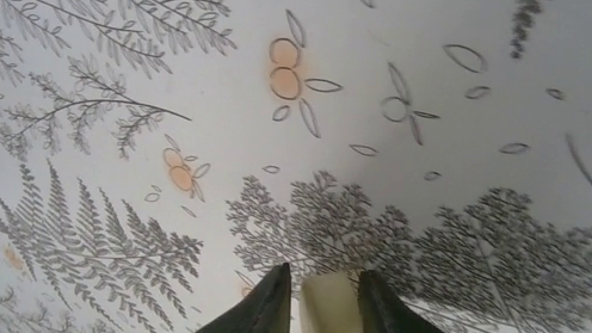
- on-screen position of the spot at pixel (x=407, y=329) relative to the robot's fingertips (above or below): below
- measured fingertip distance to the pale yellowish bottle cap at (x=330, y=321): 14 mm
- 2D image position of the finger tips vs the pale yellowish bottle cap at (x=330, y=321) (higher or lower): higher
